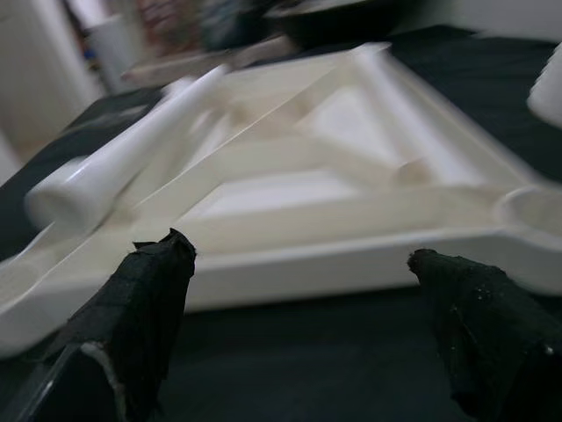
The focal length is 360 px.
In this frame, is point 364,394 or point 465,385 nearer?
point 465,385

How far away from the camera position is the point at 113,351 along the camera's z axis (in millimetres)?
60

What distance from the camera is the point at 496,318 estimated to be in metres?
0.067

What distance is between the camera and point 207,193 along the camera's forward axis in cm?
30.3

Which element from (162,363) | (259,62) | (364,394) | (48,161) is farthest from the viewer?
(259,62)

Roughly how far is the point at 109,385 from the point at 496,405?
7.0 centimetres

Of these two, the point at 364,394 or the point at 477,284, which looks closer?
the point at 477,284

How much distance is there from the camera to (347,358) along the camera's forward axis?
178 mm

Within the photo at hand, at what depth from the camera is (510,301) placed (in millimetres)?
67

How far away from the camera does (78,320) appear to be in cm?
6.2

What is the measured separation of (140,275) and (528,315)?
73 millimetres

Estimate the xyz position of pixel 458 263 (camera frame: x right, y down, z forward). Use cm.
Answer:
(4.1, 1.2, 8.4)

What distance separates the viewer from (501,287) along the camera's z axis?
2.81 inches

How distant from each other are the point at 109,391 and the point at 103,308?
14 mm

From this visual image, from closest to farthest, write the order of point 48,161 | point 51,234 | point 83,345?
1. point 83,345
2. point 51,234
3. point 48,161

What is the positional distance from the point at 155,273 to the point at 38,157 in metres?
0.612

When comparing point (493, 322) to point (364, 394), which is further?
point (364, 394)

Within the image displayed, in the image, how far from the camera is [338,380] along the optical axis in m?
0.170

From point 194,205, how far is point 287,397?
0.563ft

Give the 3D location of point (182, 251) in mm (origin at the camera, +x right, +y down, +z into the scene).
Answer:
(-27, 10, 96)

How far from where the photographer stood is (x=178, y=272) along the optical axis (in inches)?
3.62

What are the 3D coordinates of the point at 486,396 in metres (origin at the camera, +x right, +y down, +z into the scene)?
(0.039, 0.036, 0.070)

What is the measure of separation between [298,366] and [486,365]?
4.85 inches
